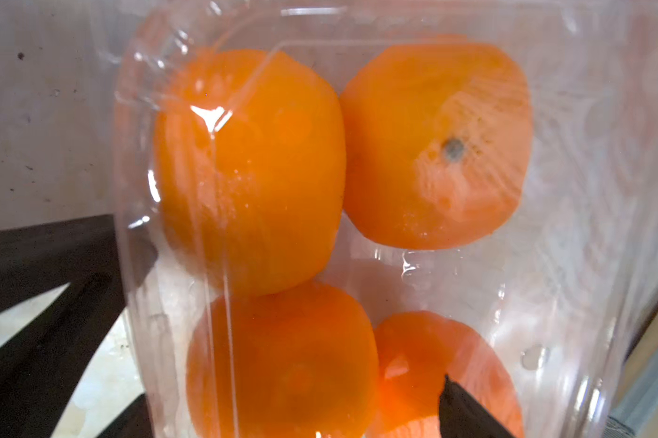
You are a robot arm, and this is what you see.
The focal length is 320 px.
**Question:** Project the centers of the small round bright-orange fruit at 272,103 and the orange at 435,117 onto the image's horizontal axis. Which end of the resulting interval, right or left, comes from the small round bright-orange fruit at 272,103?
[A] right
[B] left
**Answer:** B

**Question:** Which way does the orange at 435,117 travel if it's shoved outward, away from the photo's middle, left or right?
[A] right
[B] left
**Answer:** A

